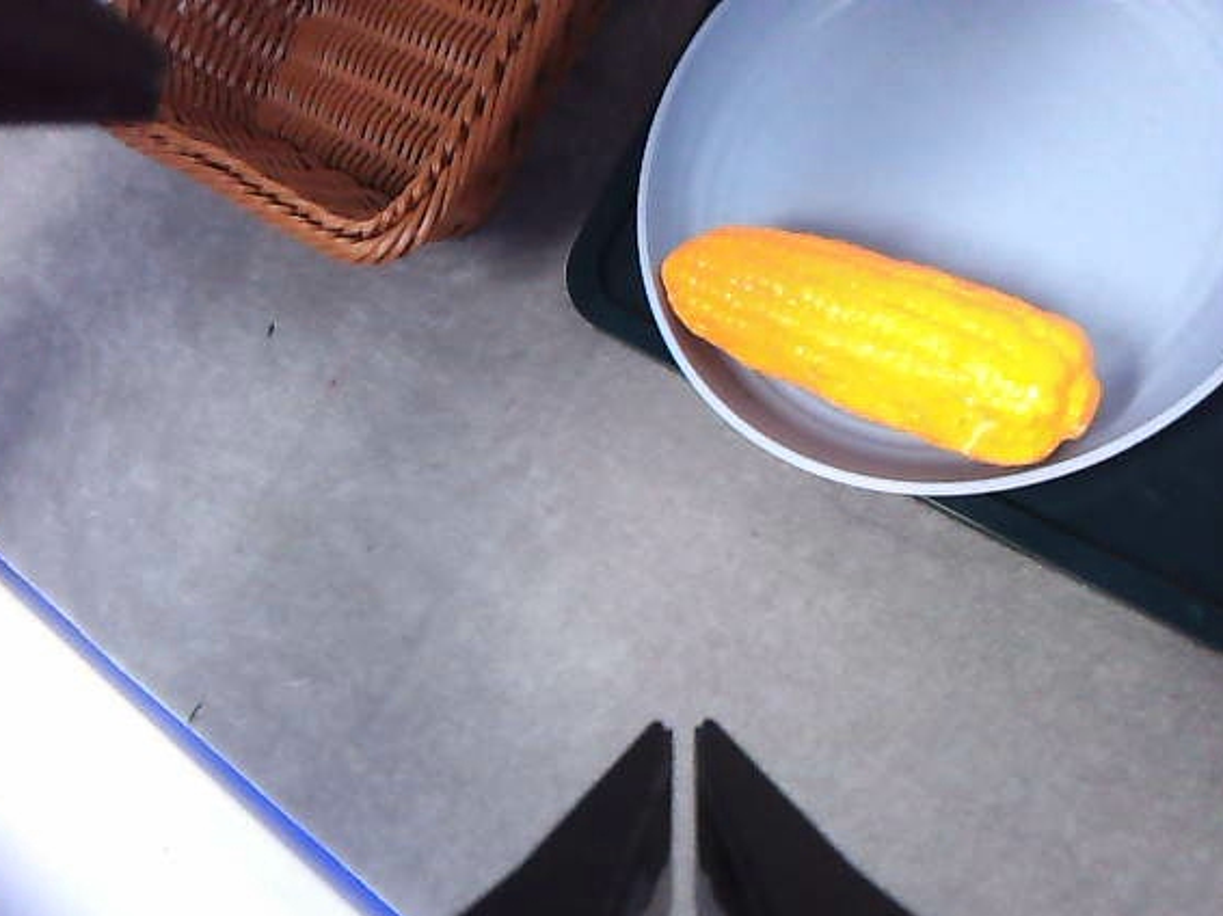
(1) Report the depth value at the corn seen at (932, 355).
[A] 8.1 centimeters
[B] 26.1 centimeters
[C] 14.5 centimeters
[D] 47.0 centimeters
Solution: [B] 26.1 centimeters
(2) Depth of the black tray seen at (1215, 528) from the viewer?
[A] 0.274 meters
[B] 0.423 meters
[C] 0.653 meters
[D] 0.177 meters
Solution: [A] 0.274 meters
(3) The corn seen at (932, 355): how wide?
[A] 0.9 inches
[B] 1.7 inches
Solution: [B] 1.7 inches
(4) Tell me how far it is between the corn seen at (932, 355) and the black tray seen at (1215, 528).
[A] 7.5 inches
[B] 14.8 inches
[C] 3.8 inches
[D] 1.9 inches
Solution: [C] 3.8 inches
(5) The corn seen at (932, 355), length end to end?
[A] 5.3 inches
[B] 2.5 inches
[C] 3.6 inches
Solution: [A] 5.3 inches
